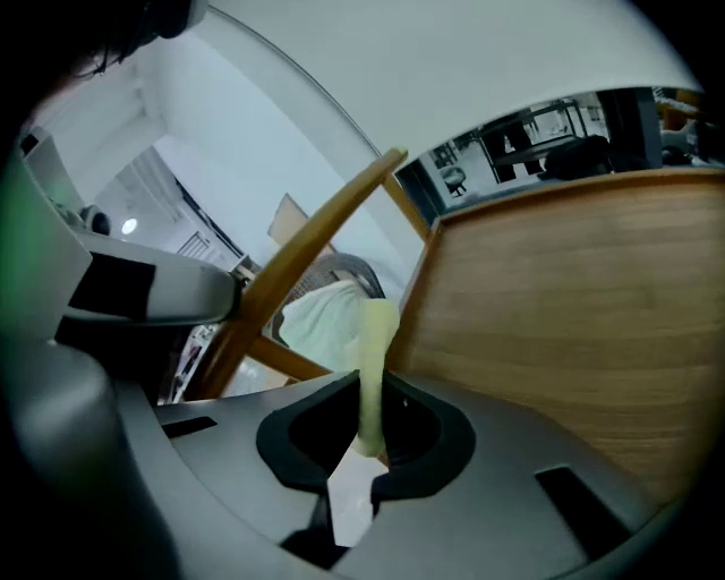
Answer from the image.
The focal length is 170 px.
direct distance the cloth at (373, 356)–the point at (278, 220)	109 centimetres
direct distance the point at (418, 188)–the point at (492, 271)	72 centimetres
direct distance the point at (452, 138)–the point at (350, 269)	61 centimetres
direct distance the point at (308, 138)–the point at (446, 257)	54 centimetres
closest between the point at (452, 138) and the cloth at (373, 356)	the cloth at (373, 356)
the point at (278, 220) observed depth	92 centimetres
the point at (446, 257) z-depth	20 centimetres
